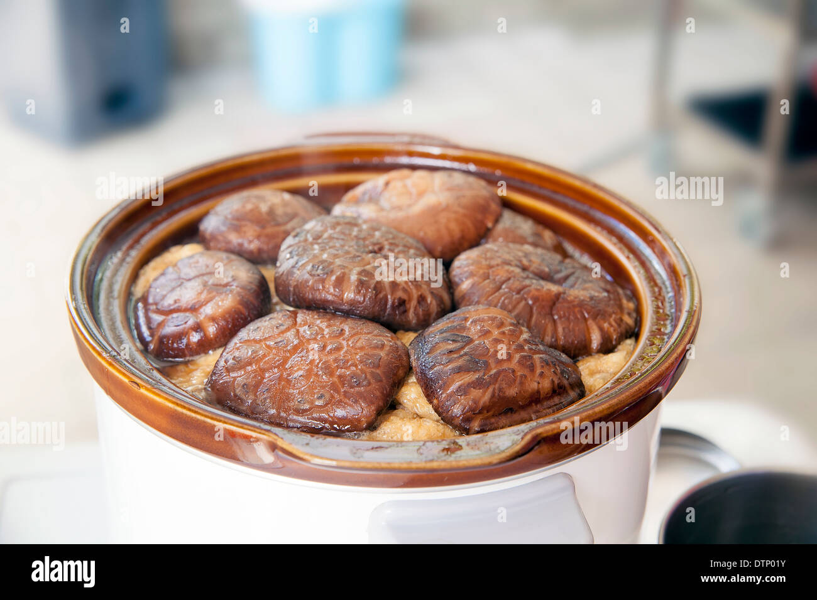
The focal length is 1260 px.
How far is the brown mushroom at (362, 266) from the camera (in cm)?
54.9
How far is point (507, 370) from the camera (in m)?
0.51
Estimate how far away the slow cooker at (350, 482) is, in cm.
49.4
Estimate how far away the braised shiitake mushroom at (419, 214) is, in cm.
60.9
